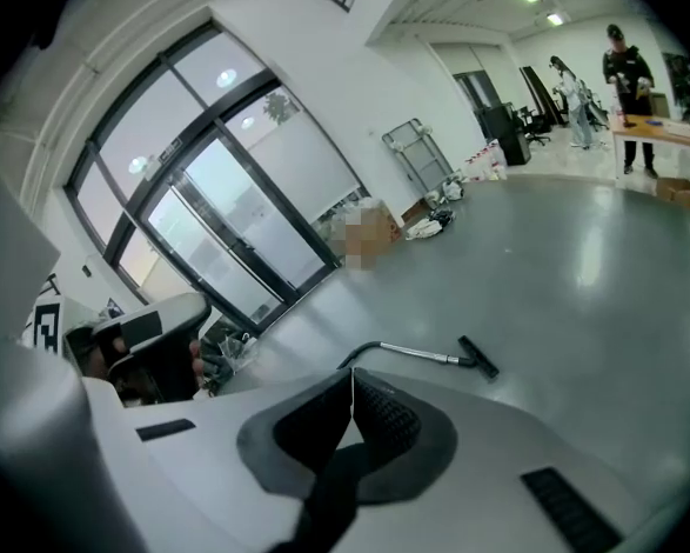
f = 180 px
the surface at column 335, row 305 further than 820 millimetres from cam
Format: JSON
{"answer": true}
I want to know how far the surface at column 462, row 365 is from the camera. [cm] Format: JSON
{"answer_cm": 66.2}
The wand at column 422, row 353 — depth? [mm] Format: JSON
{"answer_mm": 834}
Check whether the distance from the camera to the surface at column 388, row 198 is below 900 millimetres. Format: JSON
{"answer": false}
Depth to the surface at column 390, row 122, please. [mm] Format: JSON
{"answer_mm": 1751}
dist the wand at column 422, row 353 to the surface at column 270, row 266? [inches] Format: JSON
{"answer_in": 78.4}
